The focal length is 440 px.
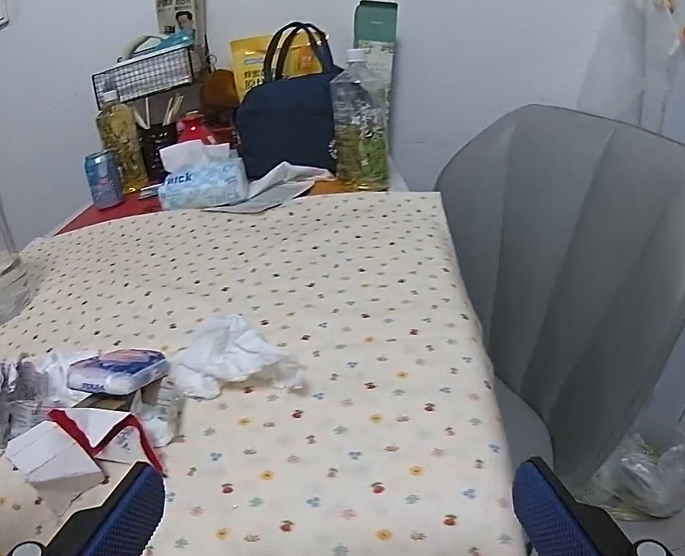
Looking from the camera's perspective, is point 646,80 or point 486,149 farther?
point 646,80

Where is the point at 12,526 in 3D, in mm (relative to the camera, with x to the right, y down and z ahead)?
(-222, 156, 197)

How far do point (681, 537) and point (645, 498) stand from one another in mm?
221

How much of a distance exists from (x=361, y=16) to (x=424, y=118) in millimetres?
304

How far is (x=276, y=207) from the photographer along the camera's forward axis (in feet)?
2.10

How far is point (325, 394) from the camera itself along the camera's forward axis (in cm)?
30.4

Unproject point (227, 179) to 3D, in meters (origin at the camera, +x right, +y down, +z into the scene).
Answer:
(-0.178, -0.157, 0.664)

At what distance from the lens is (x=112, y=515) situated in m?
0.07

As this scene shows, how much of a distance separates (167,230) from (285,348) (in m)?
0.36

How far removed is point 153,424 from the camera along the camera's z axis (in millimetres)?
267

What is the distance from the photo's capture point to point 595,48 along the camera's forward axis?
3.019 feet

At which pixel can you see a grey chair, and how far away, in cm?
(581, 274), 57.0 cm

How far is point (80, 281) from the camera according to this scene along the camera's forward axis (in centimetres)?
50.5

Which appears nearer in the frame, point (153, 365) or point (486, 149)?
point (153, 365)

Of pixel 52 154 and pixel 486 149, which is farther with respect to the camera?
pixel 52 154

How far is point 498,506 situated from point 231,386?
206 millimetres

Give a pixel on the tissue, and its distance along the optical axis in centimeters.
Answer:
[233, 355], 30.3 centimeters

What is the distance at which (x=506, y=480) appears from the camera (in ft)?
0.76

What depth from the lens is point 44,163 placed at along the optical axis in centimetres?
106.6
